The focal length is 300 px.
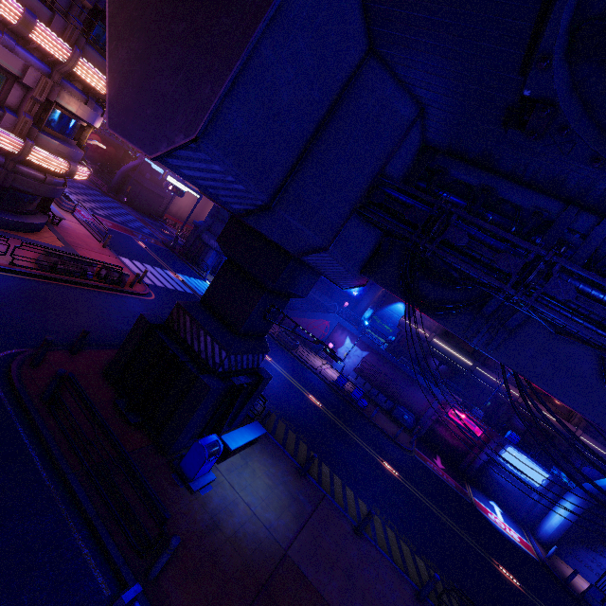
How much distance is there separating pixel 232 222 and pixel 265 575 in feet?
34.2

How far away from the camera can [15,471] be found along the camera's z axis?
6.90 m

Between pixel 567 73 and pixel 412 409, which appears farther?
pixel 412 409

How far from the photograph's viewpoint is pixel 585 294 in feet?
22.1

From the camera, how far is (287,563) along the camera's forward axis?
873 centimetres

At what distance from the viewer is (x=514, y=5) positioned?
4.88 metres

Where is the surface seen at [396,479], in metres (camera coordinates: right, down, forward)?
(5.60, 10.60, 18.19)

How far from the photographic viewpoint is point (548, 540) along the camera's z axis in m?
22.7

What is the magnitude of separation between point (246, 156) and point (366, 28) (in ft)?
14.0

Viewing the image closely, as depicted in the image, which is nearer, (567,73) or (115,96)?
(567,73)

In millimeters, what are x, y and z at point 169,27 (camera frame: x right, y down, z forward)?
(-2664, -5507, 6066)

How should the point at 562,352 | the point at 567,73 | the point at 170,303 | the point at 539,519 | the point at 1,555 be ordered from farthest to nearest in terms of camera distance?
the point at 539,519 → the point at 170,303 → the point at 562,352 → the point at 1,555 → the point at 567,73

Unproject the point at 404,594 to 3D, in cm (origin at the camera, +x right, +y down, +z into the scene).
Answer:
(349, 998, 1039)

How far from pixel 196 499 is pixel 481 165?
42.2ft

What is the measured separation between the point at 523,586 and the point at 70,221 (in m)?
36.9

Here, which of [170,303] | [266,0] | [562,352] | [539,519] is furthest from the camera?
[539,519]

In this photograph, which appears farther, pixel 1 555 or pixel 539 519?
pixel 539 519

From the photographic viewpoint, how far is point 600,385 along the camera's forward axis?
361 inches

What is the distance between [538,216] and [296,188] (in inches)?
267

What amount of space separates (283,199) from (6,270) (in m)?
13.3

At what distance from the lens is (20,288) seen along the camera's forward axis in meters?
12.7

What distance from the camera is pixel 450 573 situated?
13.3m

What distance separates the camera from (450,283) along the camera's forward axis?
10.5 meters
